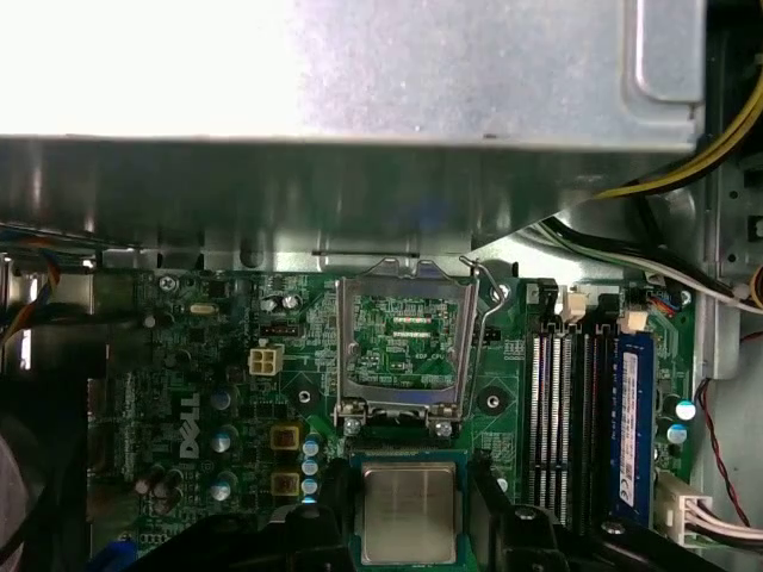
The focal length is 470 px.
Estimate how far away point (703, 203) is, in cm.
19.6
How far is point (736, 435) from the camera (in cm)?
20.2
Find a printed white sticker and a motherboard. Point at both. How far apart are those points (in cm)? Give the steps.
Printed white sticker: pixel (628, 358), depth ≈ 16.7 cm
Motherboard: pixel (253, 378), depth ≈ 18.9 cm
Difference across the image ≈ 14.0 cm
Depth difference = 18.9 - 16.7 = 2.2 cm
Total distance = sqrt(difference across the image^2 + depth difference^2) = sqrt(14.0^2 + 2.2^2) = 14.2 cm
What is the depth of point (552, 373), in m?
0.184
